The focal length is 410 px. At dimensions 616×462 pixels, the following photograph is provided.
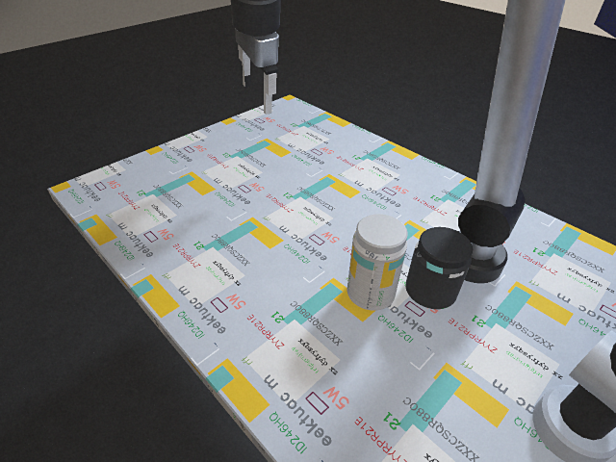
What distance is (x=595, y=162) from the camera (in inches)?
90.08

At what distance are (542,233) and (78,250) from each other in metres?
1.711

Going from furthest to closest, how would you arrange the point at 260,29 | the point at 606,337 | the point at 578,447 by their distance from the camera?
1. the point at 260,29
2. the point at 578,447
3. the point at 606,337

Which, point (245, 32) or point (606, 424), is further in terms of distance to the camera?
point (245, 32)

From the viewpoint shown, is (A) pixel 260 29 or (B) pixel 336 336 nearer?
(B) pixel 336 336

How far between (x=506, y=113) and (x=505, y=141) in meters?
0.035

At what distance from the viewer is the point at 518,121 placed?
0.475 metres

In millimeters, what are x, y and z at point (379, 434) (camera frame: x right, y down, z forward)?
(80, 227, 458)

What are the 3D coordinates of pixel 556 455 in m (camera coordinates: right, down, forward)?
(0.267, 0.241, 0.439)

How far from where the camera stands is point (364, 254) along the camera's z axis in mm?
515

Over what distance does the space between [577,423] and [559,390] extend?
0.151ft

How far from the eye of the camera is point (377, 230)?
52.0 cm

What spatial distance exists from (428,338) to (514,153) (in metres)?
0.260

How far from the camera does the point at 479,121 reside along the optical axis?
2.630 metres

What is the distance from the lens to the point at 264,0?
56.8cm

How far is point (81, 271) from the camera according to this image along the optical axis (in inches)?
64.56

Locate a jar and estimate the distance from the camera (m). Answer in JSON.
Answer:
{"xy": [438, 268], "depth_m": 0.533}

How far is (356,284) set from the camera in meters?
0.559
